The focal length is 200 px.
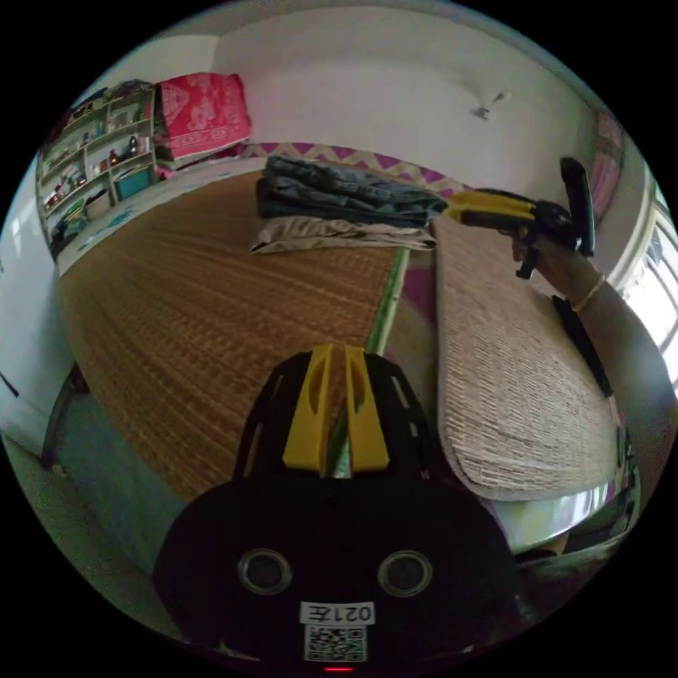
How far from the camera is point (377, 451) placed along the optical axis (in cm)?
6.5

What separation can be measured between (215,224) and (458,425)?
65.6 cm

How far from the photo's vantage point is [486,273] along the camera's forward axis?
500 mm

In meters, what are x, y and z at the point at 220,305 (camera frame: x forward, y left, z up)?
(0.252, 0.174, 0.056)

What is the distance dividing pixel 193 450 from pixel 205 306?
19.5 centimetres

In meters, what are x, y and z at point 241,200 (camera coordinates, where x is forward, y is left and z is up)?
(0.519, 0.338, 0.488)

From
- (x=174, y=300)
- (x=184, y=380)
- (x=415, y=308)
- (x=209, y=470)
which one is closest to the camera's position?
(x=209, y=470)

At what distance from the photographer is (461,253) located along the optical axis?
1.760 ft

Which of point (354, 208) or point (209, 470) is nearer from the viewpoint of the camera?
point (209, 470)

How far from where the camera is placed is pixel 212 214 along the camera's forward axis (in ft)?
1.45

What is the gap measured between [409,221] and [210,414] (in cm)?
52.5

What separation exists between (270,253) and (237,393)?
26.9 cm

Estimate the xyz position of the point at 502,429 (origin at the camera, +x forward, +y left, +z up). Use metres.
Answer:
(0.222, -0.237, -0.124)

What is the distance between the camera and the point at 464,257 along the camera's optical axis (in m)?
0.53

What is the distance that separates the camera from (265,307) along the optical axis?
263 millimetres

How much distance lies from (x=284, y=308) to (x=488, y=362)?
1.119 feet

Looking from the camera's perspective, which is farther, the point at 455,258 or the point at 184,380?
the point at 455,258

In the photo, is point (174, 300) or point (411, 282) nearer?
point (174, 300)

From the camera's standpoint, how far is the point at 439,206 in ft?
1.30

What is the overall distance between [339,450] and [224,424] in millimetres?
117

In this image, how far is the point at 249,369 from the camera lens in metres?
0.21

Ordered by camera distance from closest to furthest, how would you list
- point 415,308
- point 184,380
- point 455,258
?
1. point 184,380
2. point 415,308
3. point 455,258

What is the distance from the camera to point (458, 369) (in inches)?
10.60
